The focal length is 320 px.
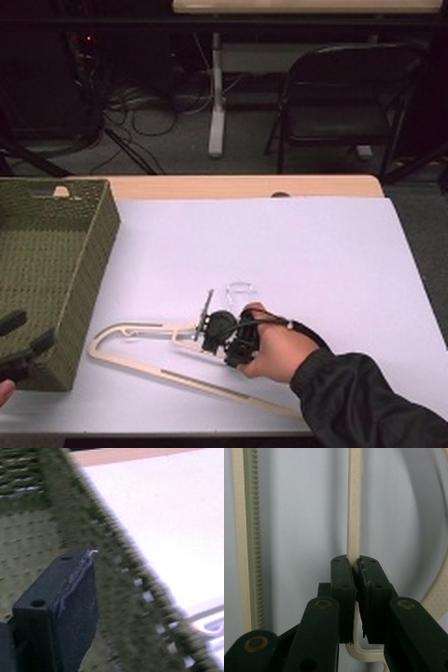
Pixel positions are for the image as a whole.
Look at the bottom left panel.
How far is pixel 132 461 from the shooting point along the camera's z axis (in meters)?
0.517

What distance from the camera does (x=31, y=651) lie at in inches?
3.06

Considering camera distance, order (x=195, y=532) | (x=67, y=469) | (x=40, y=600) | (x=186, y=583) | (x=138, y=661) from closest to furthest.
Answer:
1. (x=40, y=600)
2. (x=138, y=661)
3. (x=67, y=469)
4. (x=186, y=583)
5. (x=195, y=532)

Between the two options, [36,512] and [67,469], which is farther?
[36,512]

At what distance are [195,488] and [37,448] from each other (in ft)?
0.710

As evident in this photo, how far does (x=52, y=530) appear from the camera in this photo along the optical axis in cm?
37.3

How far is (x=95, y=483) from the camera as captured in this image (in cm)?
46.3

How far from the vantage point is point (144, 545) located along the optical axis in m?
0.364

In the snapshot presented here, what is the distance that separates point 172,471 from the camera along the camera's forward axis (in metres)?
0.500

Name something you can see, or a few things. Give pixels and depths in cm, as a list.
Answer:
- basket wall (152, 617): 16.1 cm

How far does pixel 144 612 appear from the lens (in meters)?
0.168

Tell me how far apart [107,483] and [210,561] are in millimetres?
198

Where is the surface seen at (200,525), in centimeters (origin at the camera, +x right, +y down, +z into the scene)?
(11.1, -4.3, 39.2)

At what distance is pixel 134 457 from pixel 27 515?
23.6 cm

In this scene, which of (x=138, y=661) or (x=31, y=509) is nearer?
(x=138, y=661)

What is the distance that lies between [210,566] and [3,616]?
20.5 centimetres

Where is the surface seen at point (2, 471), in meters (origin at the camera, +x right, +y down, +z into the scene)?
(-0.122, -0.102, 0.400)

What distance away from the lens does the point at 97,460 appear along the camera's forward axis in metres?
0.536
